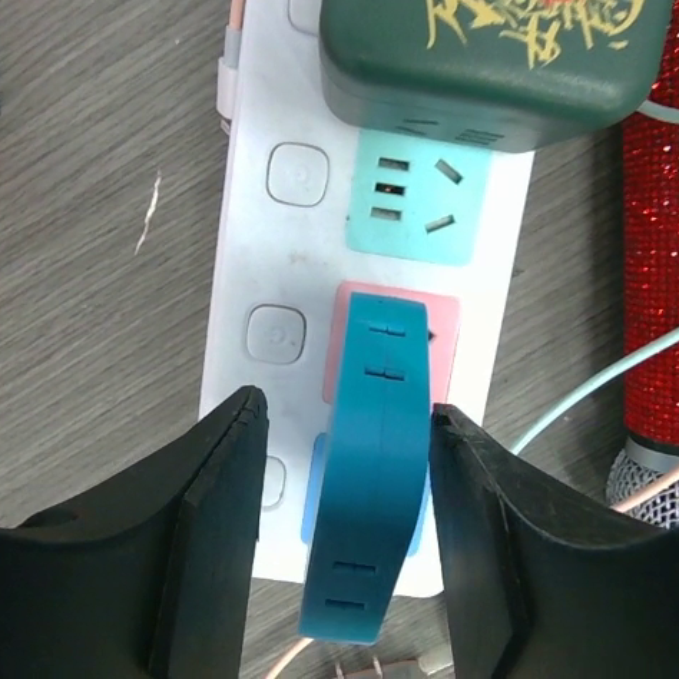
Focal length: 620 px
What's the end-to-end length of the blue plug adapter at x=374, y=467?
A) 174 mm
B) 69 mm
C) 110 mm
B)
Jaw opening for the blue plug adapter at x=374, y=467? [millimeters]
17 mm
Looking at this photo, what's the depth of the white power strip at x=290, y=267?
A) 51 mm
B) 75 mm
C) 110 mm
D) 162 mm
D)
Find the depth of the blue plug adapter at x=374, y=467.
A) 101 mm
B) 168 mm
A)
